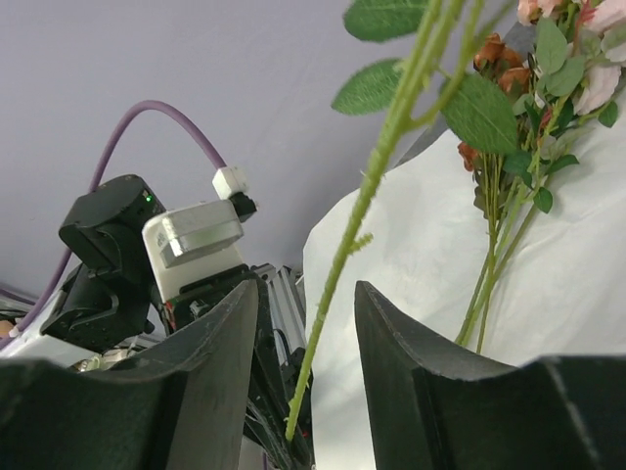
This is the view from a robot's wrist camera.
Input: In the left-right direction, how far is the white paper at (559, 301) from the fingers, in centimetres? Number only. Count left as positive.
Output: -24.1
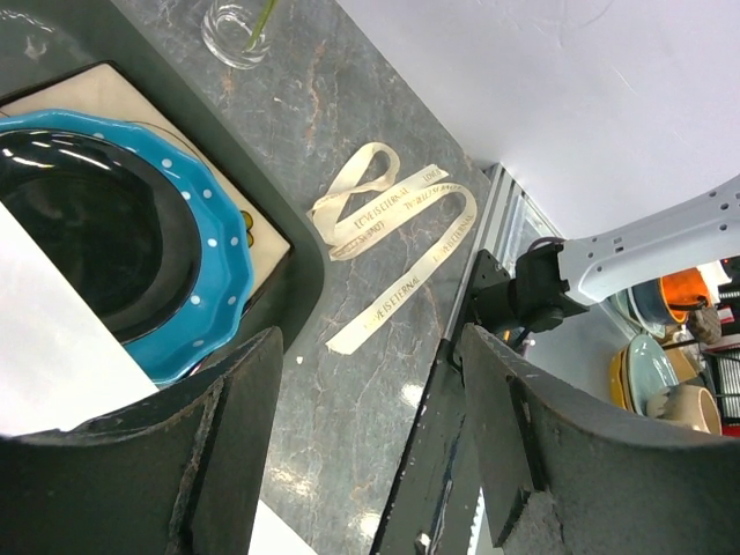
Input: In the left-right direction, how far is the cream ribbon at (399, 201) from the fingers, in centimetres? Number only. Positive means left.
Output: -3.2
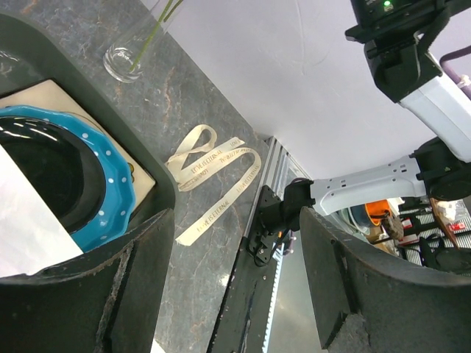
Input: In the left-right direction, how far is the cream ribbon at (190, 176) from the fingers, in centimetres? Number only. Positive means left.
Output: 9.4
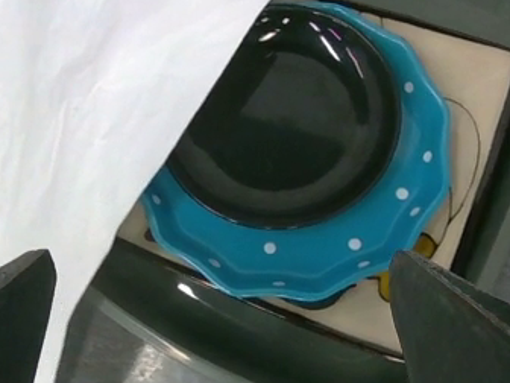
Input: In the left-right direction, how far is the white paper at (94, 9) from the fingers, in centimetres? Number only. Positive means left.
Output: 9.1
